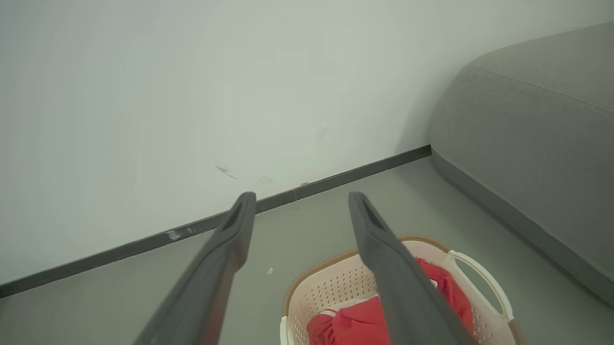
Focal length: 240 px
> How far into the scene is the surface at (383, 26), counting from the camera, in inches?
18.7 in
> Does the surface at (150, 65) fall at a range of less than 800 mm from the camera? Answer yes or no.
Yes
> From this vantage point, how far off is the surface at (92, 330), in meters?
0.473 m
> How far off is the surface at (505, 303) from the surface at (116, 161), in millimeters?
698 mm
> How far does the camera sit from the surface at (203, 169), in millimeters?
547 mm
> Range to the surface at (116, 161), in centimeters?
47.5 cm
